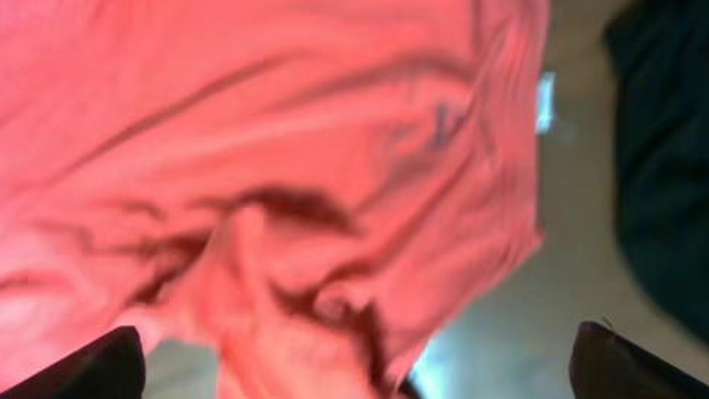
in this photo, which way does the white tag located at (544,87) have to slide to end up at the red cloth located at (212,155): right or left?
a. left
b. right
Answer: a. left
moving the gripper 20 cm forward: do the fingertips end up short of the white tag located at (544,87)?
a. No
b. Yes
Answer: b. Yes
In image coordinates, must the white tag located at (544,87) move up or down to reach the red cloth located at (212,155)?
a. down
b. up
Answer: a. down
